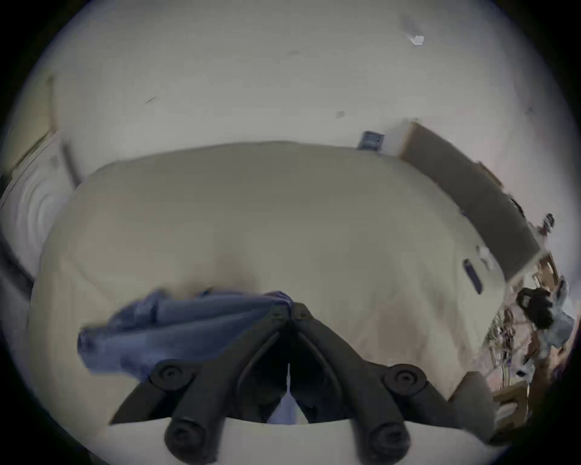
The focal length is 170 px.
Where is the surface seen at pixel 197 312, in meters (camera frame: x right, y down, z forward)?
(-0.148, 0.126, 0.228)

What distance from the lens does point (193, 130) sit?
65.6cm

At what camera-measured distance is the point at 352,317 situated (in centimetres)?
29.4

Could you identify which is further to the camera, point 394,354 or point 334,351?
point 394,354

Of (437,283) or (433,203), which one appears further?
(433,203)

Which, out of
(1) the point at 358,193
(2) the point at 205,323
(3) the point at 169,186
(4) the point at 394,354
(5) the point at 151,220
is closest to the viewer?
(2) the point at 205,323

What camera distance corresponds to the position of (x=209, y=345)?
0.194m

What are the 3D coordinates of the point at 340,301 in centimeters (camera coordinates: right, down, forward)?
(9.8, 13.4, 31.3)

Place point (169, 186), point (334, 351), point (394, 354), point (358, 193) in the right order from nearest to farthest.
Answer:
point (334, 351) → point (394, 354) → point (169, 186) → point (358, 193)

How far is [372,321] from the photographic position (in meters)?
0.293

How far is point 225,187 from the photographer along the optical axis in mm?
485

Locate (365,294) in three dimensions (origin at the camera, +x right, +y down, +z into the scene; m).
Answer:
(0.161, 0.131, 0.332)

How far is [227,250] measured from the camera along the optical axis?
34.1cm

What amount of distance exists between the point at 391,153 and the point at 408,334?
128.0 cm

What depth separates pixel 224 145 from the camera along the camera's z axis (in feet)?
2.365

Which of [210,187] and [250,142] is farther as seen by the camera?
[250,142]

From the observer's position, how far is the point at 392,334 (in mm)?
277

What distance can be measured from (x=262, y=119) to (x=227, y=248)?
71.1cm

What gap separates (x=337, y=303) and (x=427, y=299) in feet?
0.912

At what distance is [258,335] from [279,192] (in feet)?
1.529

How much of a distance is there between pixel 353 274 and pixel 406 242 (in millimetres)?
258

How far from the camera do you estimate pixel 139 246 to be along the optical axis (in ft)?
0.962

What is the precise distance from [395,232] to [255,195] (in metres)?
0.448
